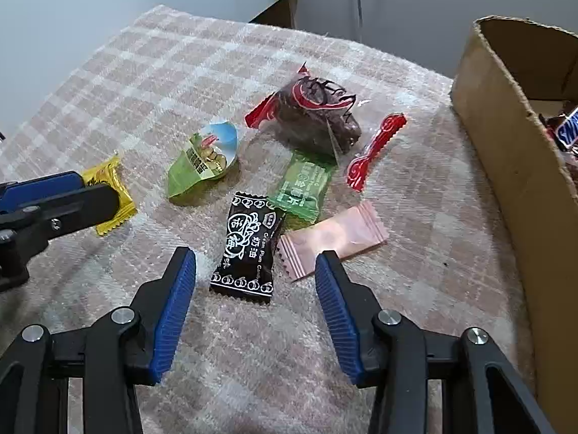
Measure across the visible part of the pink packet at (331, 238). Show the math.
Actual size ≈ 1.8 cm
Endpoints: (323, 220), (339, 256)
Size in pixels = √((339 - 323)² + (256 - 220)²) = 39 px
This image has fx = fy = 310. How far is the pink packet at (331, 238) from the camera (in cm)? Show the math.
Depth = focal length × actual size / size in pixels = 310 × 1.8 / 39 = 14.3 cm
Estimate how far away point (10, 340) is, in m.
0.13
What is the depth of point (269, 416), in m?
0.10
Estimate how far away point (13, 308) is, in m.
0.14
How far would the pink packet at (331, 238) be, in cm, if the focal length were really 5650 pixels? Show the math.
Depth = focal length × actual size / size in pixels = 5650 × 1.8 / 39 = 260.8 cm
